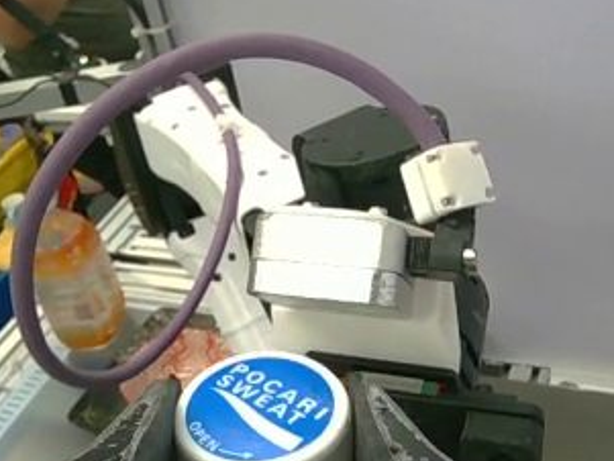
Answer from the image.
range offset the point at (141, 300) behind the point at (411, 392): 0.798 meters
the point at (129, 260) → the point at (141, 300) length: 0.105 meters
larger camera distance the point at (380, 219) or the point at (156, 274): the point at (156, 274)
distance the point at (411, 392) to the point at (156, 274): 0.875 meters
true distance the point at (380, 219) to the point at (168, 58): 0.076 meters
